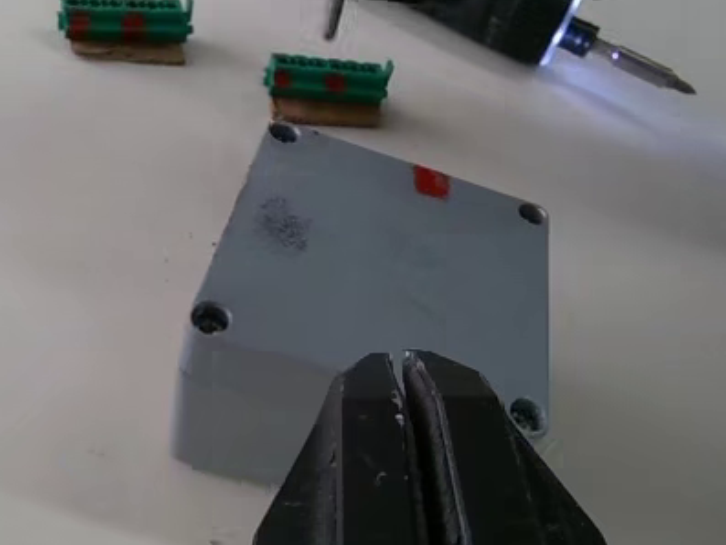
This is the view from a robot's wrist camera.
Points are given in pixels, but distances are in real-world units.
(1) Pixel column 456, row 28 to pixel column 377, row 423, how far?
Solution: 30.8 cm
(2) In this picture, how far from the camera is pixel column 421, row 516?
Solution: 6.3 cm
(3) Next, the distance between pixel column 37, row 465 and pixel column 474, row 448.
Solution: 13.7 cm
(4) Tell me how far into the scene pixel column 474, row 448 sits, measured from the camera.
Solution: 6.9 cm
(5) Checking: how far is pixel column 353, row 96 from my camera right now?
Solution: 28.2 cm
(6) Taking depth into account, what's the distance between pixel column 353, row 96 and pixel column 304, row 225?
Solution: 12.7 cm
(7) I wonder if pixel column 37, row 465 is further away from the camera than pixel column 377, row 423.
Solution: yes
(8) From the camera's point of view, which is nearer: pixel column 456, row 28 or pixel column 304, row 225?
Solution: pixel column 304, row 225
